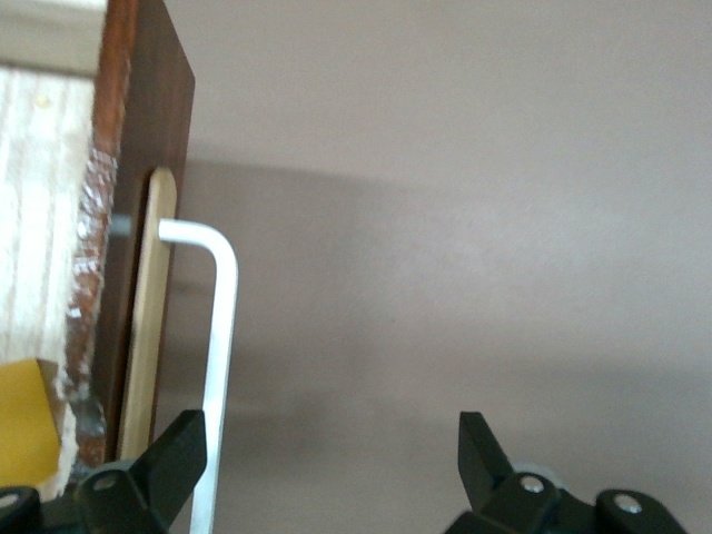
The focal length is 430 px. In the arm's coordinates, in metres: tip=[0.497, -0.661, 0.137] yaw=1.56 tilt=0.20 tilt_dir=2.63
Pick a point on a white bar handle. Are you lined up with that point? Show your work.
White bar handle: pixel (174, 230)
Spot straight below the gripper: (326, 375)
Error right in the image ~ -0.059 m
Error up in the image ~ 0.078 m
Image right, in the arm's axes = (cos(yaw), sin(yaw)) = (cos(1.56), sin(1.56)) = (0.011, 1.000)
Image up, in the arm's axes = (-sin(yaw), cos(yaw)) = (-1.000, 0.011)
Move = error right * image right + error up * image up = -0.059 * (0.011, 1.000) + 0.078 * (-1.000, 0.011) = (-0.079, -0.058) m
New position = tip + move = (0.497, -0.661) + (-0.079, -0.058) = (0.418, -0.719) m
Length of the move = sqrt((-0.079)**2 + (-0.058)**2) = 0.098 m
Lined up (within 0.02 m)? 0.098 >= 0.02, so no
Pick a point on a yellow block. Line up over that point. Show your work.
Yellow block: pixel (28, 433)
Spot straight below the gripper: (326, 375)
Error right in the image ~ -0.124 m
Error up in the image ~ 0.000 m
Image right, in the arm's axes = (cos(yaw), sin(yaw)) = (cos(1.56), sin(1.56)) = (0.011, 1.000)
Image up, in the arm's axes = (-sin(yaw), cos(yaw)) = (-1.000, 0.011)
Move = error right * image right + error up * image up = -0.124 * (0.011, 1.000) + 0.000 * (-1.000, 0.011) = (-0.001, -0.124) m
New position = tip + move = (0.497, -0.661) + (-0.001, -0.124) = (0.496, -0.785) m
Length of the move = sqrt((-0.001)**2 + (-0.124)**2) = 0.124 m
Lined up before the move (within 0.02 m)? 0.124 >= 0.02, so no
